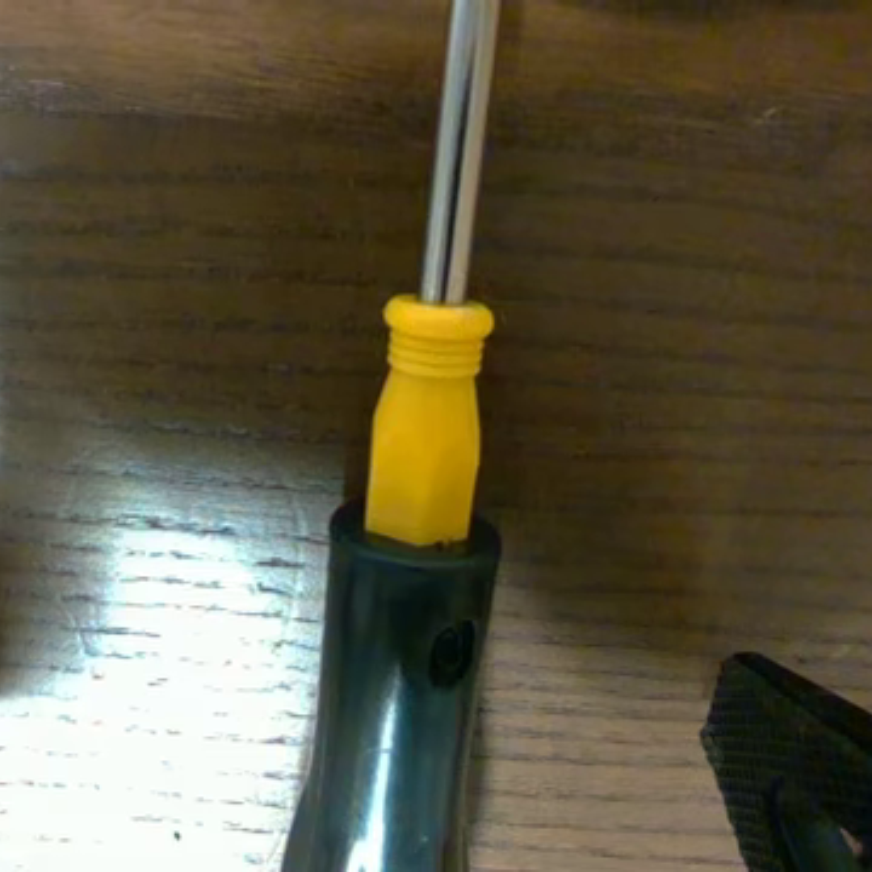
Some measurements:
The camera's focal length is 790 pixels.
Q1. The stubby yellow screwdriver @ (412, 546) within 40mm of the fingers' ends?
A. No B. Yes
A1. B

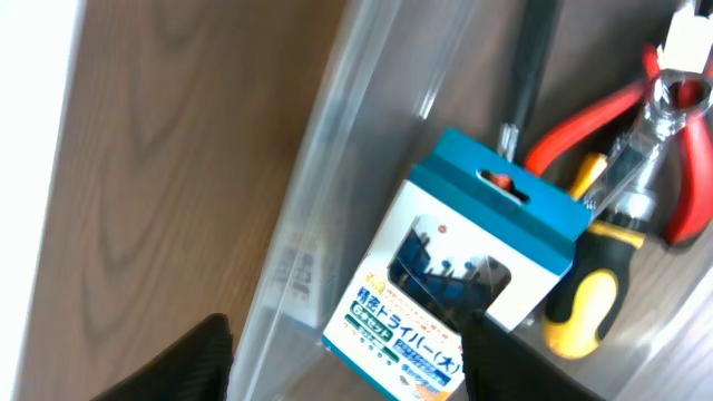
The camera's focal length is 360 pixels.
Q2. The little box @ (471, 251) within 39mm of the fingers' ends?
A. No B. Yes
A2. A

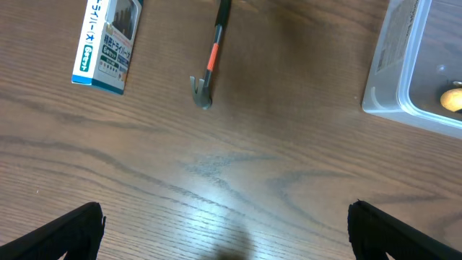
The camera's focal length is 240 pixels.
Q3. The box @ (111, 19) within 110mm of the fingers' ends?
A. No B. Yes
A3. A

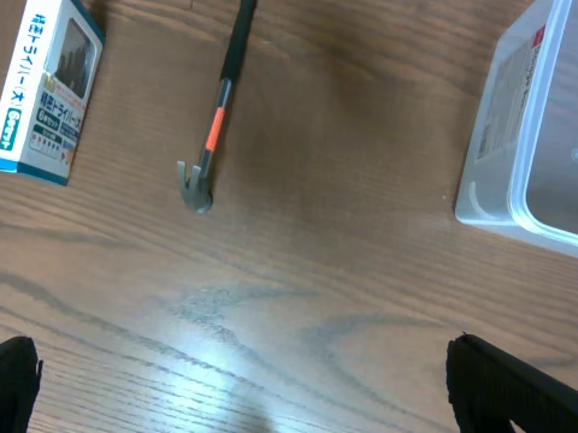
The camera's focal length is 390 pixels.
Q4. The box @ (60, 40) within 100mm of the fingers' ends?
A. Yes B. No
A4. B

